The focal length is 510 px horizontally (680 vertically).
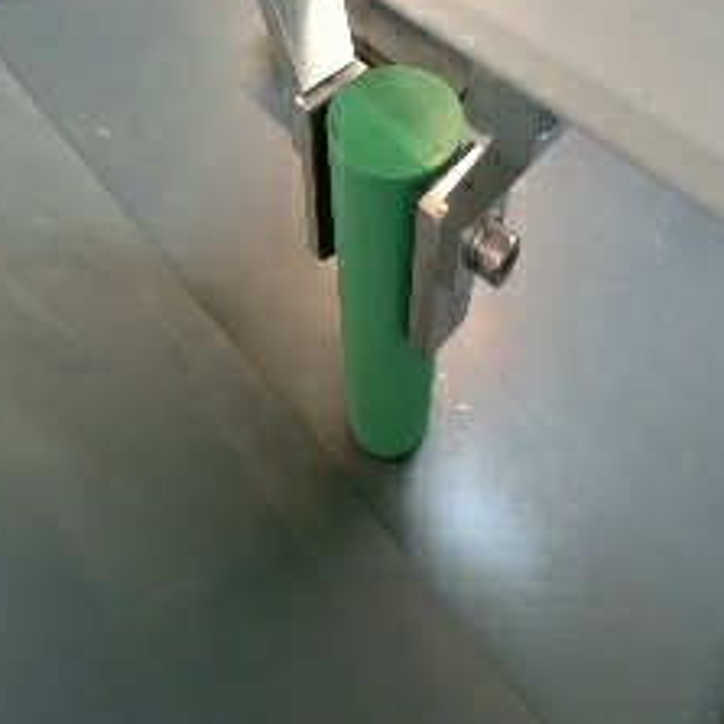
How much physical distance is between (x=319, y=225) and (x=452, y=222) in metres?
0.051

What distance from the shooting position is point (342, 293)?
0.490 feet

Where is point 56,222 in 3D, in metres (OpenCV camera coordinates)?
(-0.117, -0.040, 0.193)

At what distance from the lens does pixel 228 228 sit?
0.811ft

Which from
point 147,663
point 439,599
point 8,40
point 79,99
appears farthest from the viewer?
point 8,40

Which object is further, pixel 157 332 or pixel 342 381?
pixel 342 381

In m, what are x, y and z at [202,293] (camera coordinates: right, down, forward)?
(-0.072, -0.023, 0.230)

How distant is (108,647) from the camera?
9.3 centimetres

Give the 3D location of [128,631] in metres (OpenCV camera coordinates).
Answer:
(-0.046, 0.039, 0.097)

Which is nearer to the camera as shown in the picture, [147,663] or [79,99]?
[147,663]

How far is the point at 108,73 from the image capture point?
0.304 m

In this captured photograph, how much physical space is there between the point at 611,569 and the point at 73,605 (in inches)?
6.45

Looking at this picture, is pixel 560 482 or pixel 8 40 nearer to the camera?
pixel 560 482

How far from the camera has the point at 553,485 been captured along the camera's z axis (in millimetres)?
188

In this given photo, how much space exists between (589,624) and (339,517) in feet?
0.290

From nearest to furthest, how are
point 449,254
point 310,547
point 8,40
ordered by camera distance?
point 449,254 → point 310,547 → point 8,40

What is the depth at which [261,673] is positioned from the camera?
106 mm

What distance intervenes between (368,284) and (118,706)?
0.296ft

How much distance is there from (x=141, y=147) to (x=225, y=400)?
6.31 inches

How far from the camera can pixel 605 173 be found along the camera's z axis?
26.0cm

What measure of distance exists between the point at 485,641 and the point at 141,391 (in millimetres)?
124

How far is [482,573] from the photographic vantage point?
175 millimetres

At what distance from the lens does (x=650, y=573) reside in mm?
173
